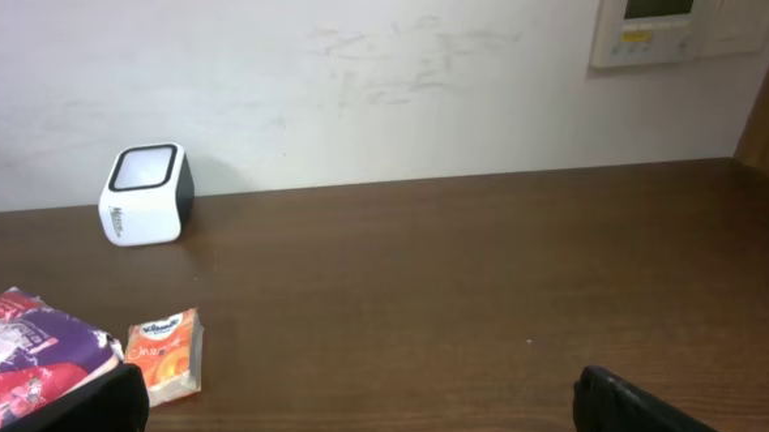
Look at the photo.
**Question:** Is the orange box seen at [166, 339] leftwards compared to the claw? True or false?
**Answer:** True

**Question:** In gripper-forward terms, how far away is the orange box from the tips?
**Answer:** 7.5 inches

